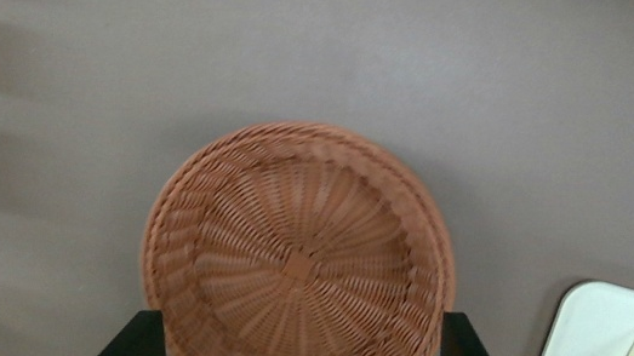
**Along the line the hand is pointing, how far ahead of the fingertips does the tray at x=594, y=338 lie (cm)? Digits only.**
29

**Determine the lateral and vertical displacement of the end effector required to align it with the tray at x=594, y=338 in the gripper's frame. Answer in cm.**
27 to the right, 17 down

